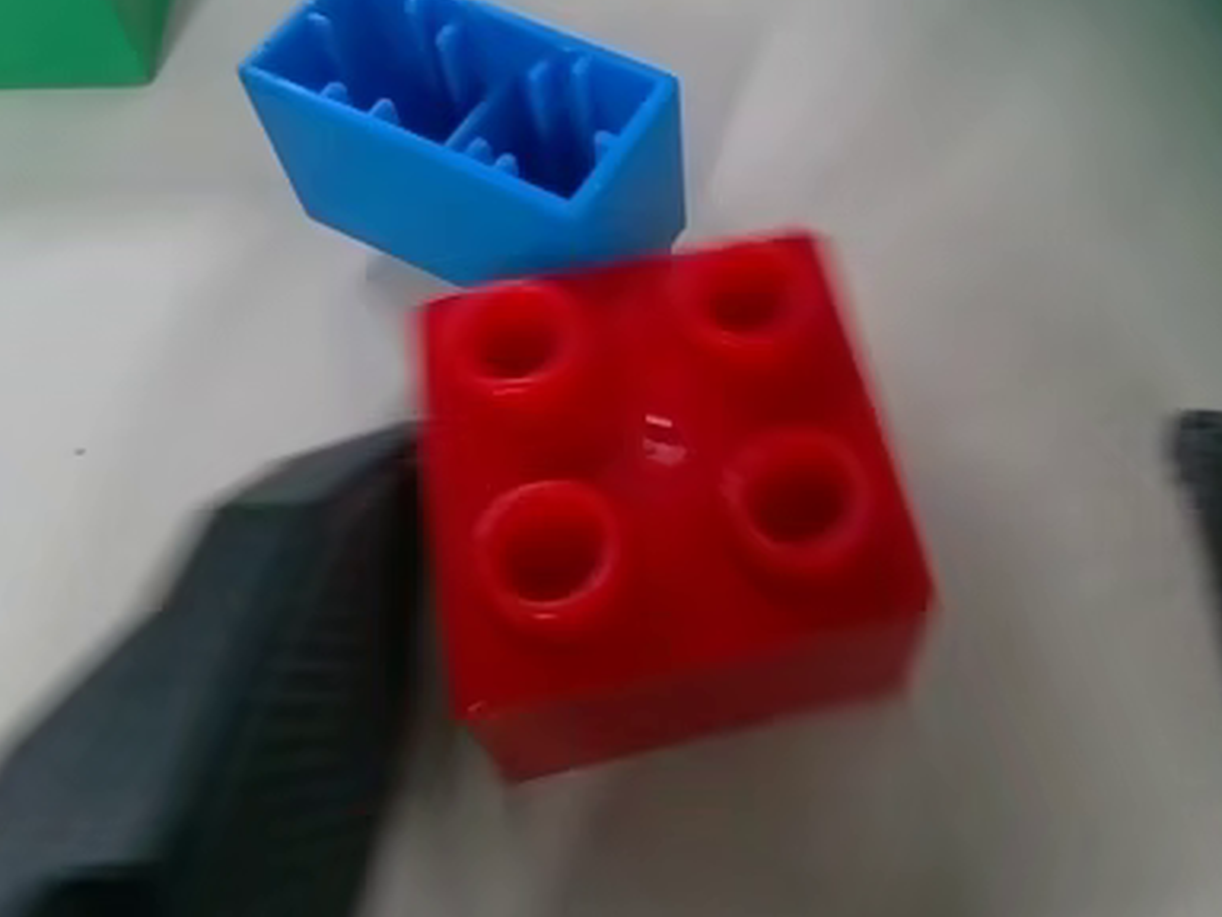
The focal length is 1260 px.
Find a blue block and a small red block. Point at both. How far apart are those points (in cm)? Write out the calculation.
Blue block: at (488, 148), depth ≈ 10.3 cm
Small red block: at (679, 549), depth ≈ 8.4 cm
Difference in the image plane ≈ 3.4 cm
Depth difference = 10.3 − 8.4 = 1.9 cm
Total distance = √(difference in the image plane² + depth difference²) = √(3.4² + 1.9²) = 3.9 cm
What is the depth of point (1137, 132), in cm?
12.1
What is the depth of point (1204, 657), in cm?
9.7
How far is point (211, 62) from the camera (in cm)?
13.1
